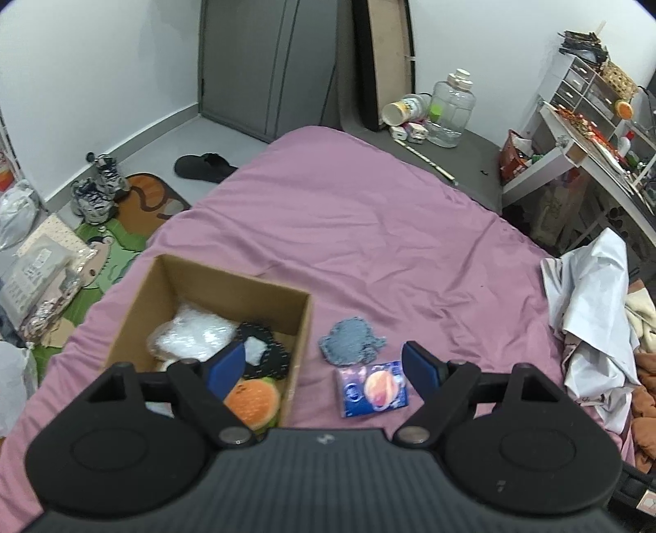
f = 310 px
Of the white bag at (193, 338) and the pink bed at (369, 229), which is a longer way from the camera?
The pink bed is further.
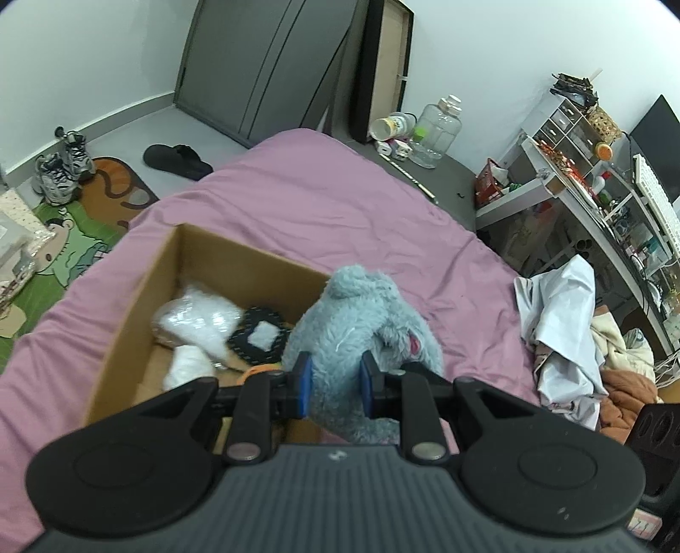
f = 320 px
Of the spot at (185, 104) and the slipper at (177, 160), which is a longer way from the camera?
The spot at (185, 104) is further.
